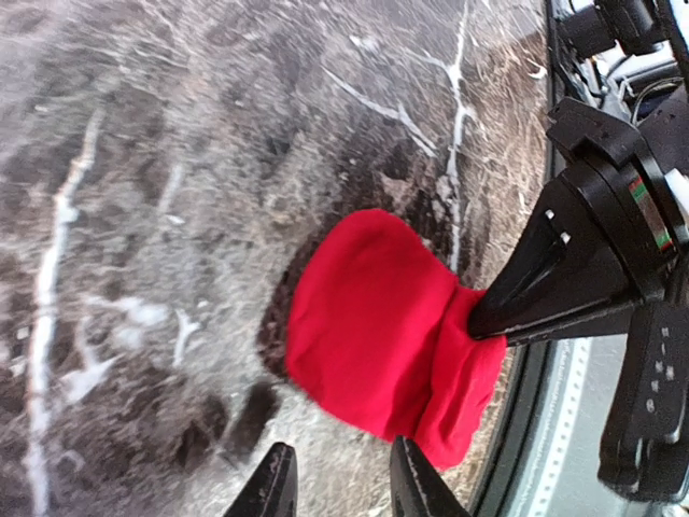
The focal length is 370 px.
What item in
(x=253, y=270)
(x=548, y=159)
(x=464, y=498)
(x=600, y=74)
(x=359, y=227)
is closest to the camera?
(x=253, y=270)

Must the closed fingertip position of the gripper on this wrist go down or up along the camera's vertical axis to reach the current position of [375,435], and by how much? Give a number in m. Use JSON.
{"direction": "down", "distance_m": 0.023}

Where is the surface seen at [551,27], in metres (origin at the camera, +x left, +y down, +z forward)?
(-0.264, -0.284, 0.337)

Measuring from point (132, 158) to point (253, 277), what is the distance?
0.058 metres

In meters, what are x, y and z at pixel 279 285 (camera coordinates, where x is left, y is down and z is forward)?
(0.020, 0.009, 0.130)

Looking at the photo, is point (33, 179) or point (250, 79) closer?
point (33, 179)

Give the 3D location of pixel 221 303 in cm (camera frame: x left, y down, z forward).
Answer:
(3.8, 1.4, 11.8)

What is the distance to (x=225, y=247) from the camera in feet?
0.396

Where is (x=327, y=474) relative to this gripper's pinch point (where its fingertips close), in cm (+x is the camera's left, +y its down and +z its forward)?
(0.5, 3.4, 4.0)

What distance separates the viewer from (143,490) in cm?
9.4

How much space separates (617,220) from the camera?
0.089 metres

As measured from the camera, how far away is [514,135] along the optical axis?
0.772ft

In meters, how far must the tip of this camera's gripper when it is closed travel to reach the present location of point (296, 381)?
0.041

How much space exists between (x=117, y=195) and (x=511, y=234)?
0.698 ft

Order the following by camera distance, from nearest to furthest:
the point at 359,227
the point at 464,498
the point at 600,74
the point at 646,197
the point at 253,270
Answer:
the point at 646,197 → the point at 253,270 → the point at 359,227 → the point at 464,498 → the point at 600,74

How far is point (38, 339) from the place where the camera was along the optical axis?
84 millimetres

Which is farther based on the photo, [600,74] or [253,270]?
[600,74]

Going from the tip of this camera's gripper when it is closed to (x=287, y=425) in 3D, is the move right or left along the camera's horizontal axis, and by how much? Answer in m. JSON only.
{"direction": "left", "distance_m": 0.020}

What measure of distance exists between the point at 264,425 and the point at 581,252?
0.127 metres

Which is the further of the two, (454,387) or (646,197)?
(454,387)

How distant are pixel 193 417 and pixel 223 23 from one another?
0.493 ft

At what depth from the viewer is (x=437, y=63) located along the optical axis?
0.646ft

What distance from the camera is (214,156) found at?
0.121m

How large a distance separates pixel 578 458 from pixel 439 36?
367 mm

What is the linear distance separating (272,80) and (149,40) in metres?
0.053

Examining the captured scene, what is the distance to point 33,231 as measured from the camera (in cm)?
8.7

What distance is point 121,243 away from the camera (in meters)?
0.102
